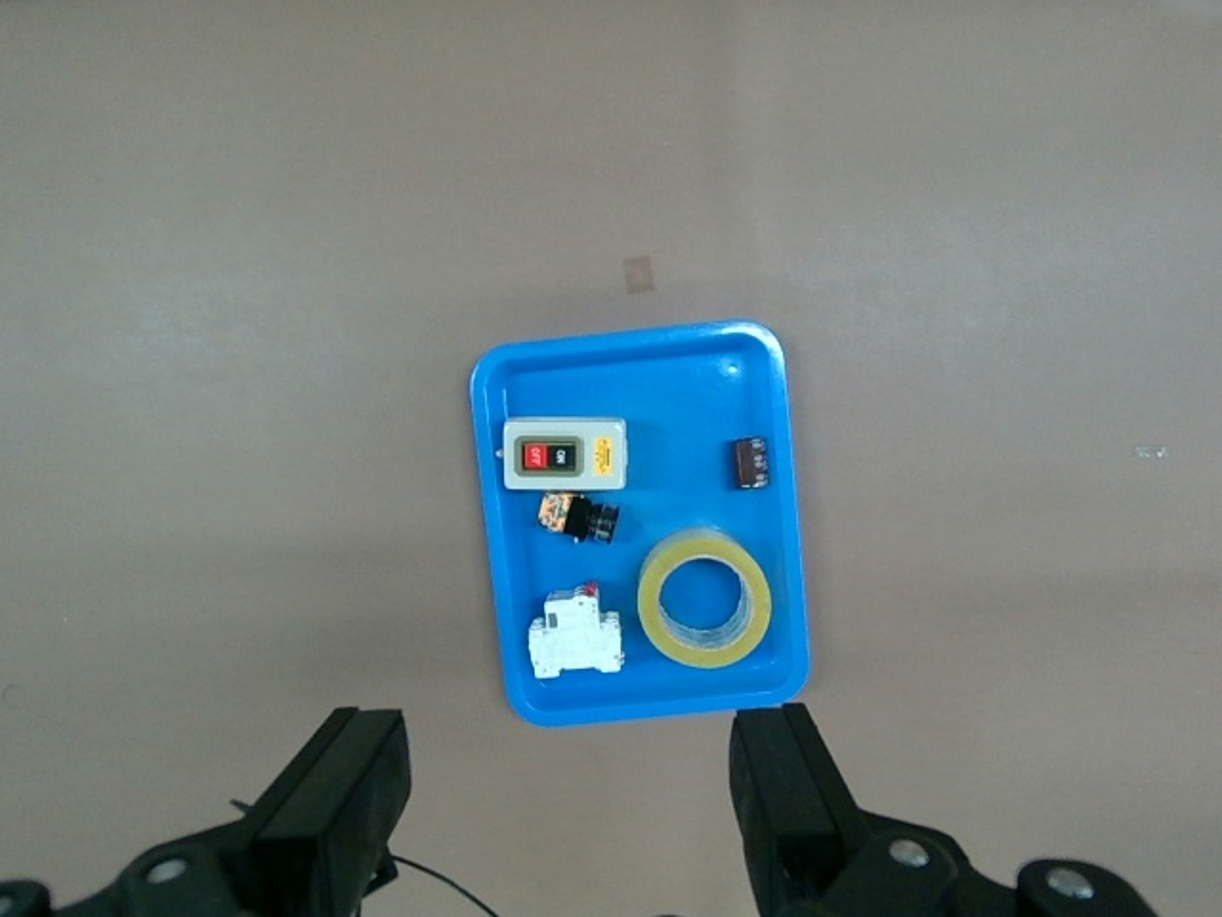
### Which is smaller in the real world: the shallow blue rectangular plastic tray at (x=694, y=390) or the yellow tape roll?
yellow tape roll

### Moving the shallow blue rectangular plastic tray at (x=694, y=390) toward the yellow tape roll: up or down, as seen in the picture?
down

